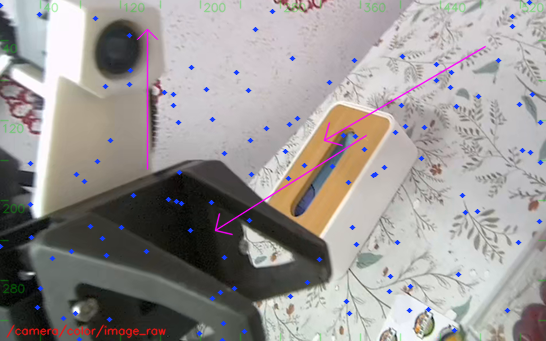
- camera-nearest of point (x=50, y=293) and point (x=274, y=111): point (x=50, y=293)
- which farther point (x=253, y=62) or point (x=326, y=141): point (x=253, y=62)
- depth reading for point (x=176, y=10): 58.6 cm
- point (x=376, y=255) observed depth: 41.2 cm
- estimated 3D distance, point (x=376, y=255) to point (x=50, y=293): 33.6 cm
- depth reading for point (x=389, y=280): 38.6 cm
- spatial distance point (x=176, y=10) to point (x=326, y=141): 30.3 cm
